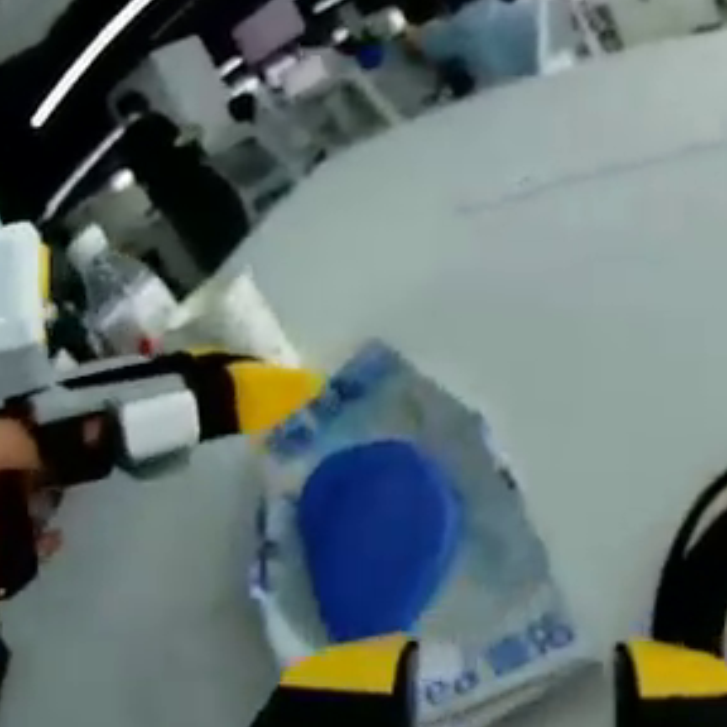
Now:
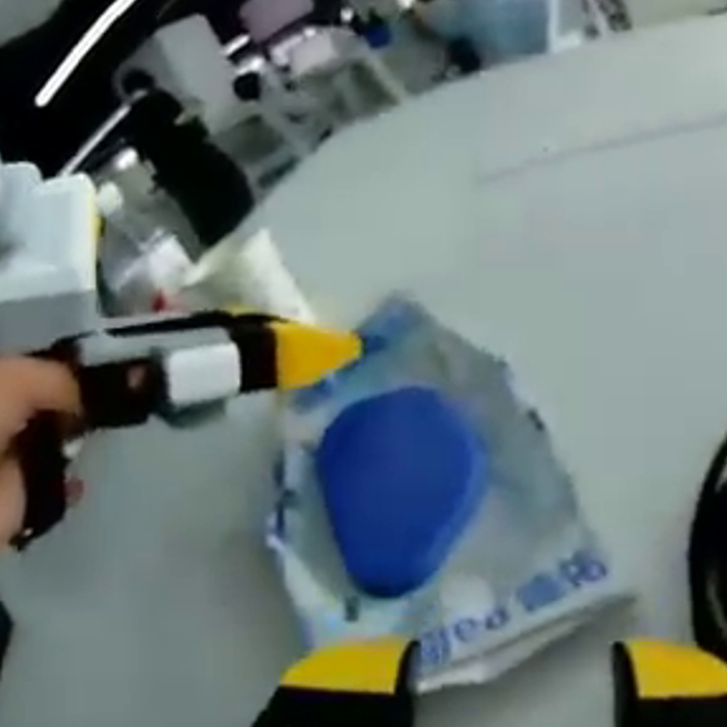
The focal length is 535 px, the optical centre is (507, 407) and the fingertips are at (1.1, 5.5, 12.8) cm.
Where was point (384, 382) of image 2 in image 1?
[363, 432]
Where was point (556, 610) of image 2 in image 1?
[523, 675]
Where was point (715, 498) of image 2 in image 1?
[683, 563]
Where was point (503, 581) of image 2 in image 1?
[473, 643]
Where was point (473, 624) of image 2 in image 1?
[442, 687]
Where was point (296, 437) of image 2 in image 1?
[278, 486]
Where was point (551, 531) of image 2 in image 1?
[521, 592]
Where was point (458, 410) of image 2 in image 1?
[433, 462]
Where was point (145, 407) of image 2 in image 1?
[105, 461]
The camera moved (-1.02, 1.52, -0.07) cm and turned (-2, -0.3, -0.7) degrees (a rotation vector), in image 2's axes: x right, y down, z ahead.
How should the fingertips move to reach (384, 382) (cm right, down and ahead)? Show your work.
Match in image 1: (363, 432)
Lens distortion: small
Without the rotation = (363, 432) rotated by (2, 0.3, 0.7) degrees = (366, 412)
Shift in y = 412 − 382 = 30 px
Pixels from centre = 412 − 407 = 5 px
Depth = (focal length × move down − pixels from centre × move ahead) / shift = (535 × 1.52 − 5 × (-0.07)) / 30 = (813.2 − (-0.35)) / 30 = 813.55 / 30 = 27.1 cm
Right of the camera = (x − centre x) × depth / focal length = (384 − 507) × 27.1 / 535 = -6.2 cm
Down from the camera = (y − centre y) × depth / focal length = (382 − 407) × 27.1 / 535 = -1.3 cm
From the fingertips = (right, down, depth) − fingertips = (-6.2, -1.3, 27.1) − (1.1, 5.5, 12.8) = (-7.3, -6.8, 14.3) cm
Would the fingertips close on that exact spot? no
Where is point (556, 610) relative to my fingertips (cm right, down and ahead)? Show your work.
Match in image 1: (523, 675)
Lens distortion: too large to triangulate
Estimated depth ≈ 14.6 cm
Right of the camera ≈ 1.4 cm
Down from the camera ≈ 5.9 cm
From the fingertips = (right, down, depth) − fingertips = (1.4, 5.9, 14.6) − (1.1, 5.5, 12.8) = (0.3, 0.4, 1.8) cm
Would the fingertips close on that exact spot? no
